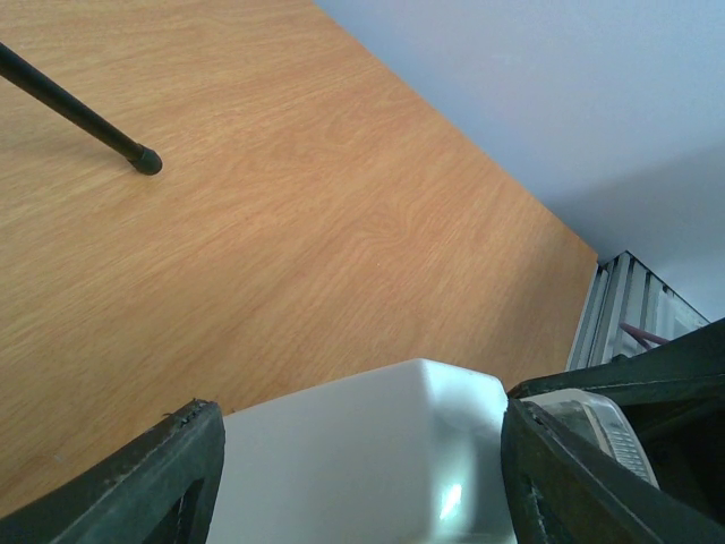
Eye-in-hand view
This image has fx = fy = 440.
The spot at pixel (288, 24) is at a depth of 555 millimetres.
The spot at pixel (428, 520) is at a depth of 83 millimetres.
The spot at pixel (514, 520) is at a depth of 85 millimetres.
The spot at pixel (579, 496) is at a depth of 61 millimetres.
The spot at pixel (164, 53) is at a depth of 421 millimetres.
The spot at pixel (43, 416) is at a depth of 228 millimetres.
